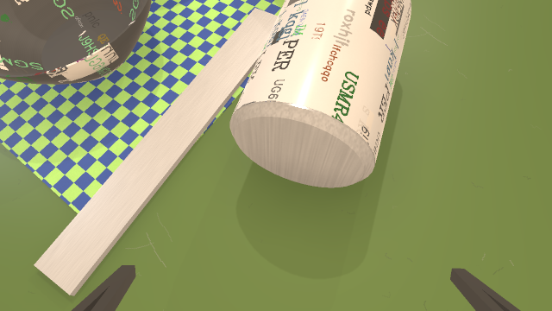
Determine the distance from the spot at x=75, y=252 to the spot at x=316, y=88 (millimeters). 160
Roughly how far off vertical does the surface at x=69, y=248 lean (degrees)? 90
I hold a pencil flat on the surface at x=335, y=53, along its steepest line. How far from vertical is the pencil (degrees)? 78
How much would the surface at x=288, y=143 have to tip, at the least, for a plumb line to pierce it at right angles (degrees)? 90
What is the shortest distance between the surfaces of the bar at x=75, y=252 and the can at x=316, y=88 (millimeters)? 22
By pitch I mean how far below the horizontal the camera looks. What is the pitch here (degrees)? 62
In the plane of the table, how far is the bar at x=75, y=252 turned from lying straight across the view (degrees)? 58
